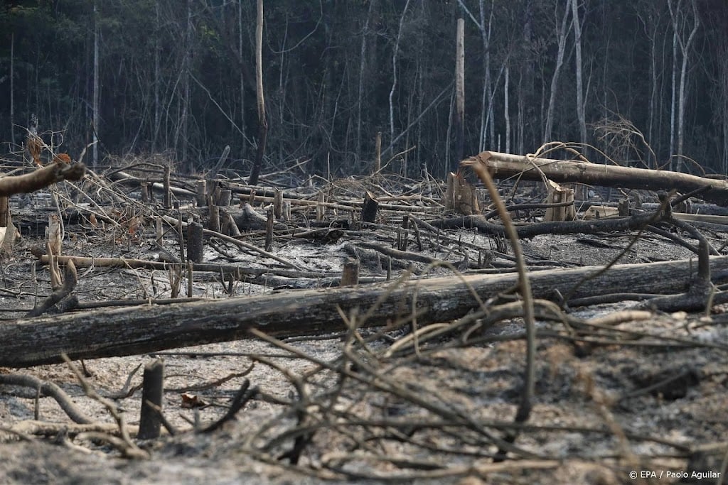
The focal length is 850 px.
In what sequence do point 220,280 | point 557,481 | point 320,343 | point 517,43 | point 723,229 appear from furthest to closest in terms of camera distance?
point 517,43
point 723,229
point 220,280
point 320,343
point 557,481

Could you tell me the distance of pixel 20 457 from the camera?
7.40 ft

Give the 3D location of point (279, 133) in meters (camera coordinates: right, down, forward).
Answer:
(-2.88, -3.68, 28.69)

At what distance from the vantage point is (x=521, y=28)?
28.0 meters

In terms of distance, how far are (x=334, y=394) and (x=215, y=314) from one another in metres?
1.87

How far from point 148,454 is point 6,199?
21.3ft

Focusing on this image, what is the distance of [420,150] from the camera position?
27859mm

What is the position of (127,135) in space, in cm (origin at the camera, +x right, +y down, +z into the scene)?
(-809, -365, 2902)

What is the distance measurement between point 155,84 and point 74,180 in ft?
88.9

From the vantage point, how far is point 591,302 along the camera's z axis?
14.1 feet

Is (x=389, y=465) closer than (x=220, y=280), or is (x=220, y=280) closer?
(x=389, y=465)

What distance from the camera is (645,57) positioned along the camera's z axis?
91.8 ft

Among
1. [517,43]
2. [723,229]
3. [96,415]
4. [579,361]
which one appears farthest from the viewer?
[517,43]

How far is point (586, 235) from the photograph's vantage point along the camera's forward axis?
9516 millimetres

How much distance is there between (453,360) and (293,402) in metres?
0.48

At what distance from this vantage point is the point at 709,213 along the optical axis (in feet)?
38.5

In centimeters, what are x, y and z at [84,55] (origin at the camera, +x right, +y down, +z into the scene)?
(-956, -641, 2897)

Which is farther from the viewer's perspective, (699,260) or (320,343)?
(320,343)

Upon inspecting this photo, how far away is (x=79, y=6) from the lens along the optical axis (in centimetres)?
2833

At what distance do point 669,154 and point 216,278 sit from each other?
2139 cm

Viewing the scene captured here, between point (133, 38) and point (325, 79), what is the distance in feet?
21.9

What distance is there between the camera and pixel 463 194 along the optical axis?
10.1 m

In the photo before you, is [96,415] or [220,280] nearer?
[96,415]
